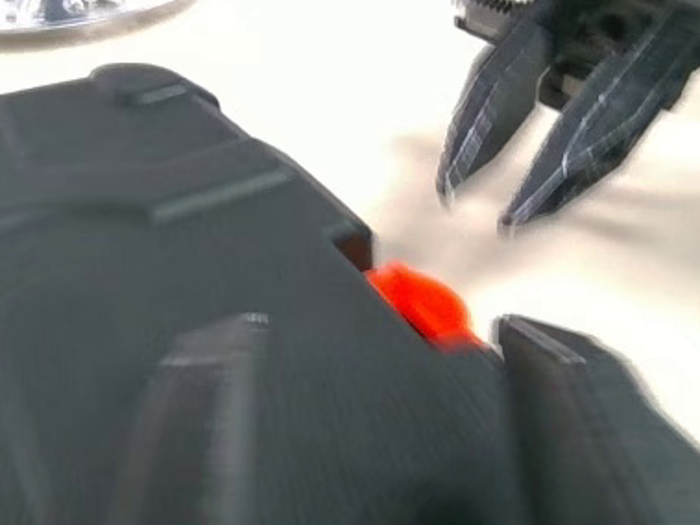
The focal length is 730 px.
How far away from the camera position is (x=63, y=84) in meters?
0.211

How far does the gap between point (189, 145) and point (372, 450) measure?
114mm

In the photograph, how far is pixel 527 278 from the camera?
8.49 inches

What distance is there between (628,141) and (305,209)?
7.7cm

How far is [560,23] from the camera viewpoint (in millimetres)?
194

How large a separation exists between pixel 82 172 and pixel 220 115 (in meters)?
0.043

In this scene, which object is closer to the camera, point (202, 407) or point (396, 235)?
point (202, 407)

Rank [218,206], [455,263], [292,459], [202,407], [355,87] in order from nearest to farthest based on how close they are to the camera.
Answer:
[202,407], [292,459], [218,206], [455,263], [355,87]

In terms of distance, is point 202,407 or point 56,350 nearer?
point 202,407

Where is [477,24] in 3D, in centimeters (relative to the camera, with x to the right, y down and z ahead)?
(3.6, -6.7, 21.3)

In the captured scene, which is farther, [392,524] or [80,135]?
[80,135]

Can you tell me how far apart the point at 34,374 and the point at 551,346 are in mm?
92

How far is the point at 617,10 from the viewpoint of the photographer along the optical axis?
0.614 feet

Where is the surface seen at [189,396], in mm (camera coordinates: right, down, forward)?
(-17, 14, 75)

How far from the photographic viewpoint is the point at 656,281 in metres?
0.218

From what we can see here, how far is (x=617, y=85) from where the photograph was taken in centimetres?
17.4

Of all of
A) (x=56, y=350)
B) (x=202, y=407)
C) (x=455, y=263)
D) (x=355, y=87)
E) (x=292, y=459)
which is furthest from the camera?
(x=355, y=87)

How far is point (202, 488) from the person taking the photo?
62mm

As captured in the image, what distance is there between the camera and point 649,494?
0.062m

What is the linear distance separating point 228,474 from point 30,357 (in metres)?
0.083

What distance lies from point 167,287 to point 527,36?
0.111 m

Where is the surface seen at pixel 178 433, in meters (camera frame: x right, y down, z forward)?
(-0.017, 0.017, 0.069)

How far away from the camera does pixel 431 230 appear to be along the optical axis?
229mm
